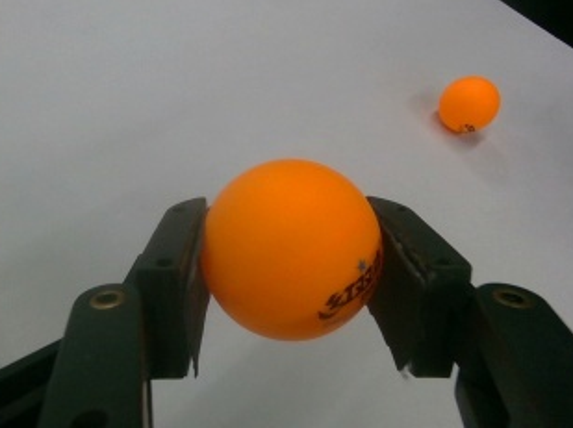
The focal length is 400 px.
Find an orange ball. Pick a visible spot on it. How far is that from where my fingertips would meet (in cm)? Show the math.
Where the fingertips would meet: at (283, 228), depth: about 11.2 cm
Orange ball: at (292, 256), depth: about 6.7 cm
Forward = object depth - fingertip depth = 6.7 - 11.2 = -4.5 cm
Right of the fingertips: about -0.3 cm
Down from the fingertips: about 0.2 cm
Total distance = sqrt(forward^2 + right^2 + down^2) = sqrt((-4.5)^2 + (-0.3)^2 + 0.2^2) = 4.5 cm
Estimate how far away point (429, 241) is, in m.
0.07
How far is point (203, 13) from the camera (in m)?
0.32
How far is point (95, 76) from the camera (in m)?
0.25
